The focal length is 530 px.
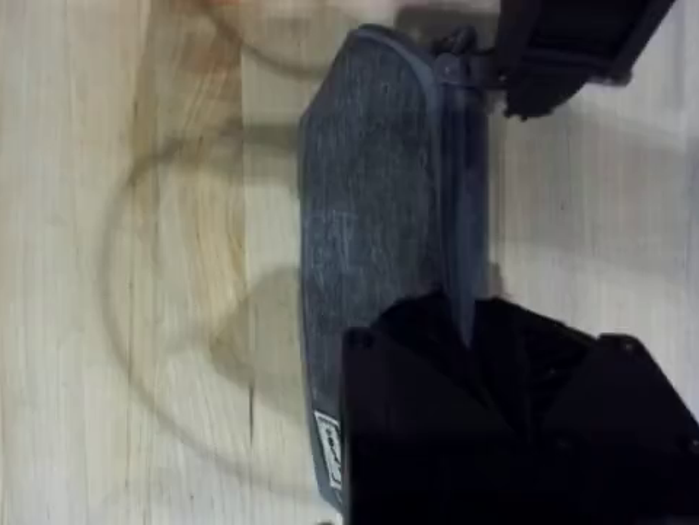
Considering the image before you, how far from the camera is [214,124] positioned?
10.91 inches

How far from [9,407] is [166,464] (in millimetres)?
92

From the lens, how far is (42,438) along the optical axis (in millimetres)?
284

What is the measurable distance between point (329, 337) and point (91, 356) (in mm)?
143

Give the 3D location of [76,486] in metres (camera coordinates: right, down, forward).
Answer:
(-0.150, 0.123, 0.285)

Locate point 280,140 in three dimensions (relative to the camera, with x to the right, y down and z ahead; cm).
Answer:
(-3.6, -6.4, 27.8)

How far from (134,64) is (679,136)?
28.4cm

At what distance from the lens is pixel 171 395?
11.13 inches

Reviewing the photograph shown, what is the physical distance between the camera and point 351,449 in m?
0.102

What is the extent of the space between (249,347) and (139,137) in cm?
12.6

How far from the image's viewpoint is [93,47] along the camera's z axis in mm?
275

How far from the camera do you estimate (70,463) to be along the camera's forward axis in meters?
0.284

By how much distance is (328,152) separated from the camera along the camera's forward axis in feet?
0.756

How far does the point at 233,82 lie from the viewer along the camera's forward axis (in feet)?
0.906

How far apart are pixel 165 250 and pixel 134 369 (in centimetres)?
6.7

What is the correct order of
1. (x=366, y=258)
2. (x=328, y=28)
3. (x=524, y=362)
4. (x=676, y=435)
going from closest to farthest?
(x=676, y=435) < (x=524, y=362) < (x=366, y=258) < (x=328, y=28)

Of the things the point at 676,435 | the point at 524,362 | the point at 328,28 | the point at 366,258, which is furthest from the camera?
the point at 328,28

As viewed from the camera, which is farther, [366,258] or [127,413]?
[127,413]

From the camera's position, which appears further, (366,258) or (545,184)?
(545,184)

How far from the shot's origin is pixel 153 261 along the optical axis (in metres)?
0.280

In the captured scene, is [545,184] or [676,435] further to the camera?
[545,184]

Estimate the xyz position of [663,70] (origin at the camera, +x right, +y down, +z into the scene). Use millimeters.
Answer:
(160, -97, 277)

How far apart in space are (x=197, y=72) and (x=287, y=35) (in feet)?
0.167
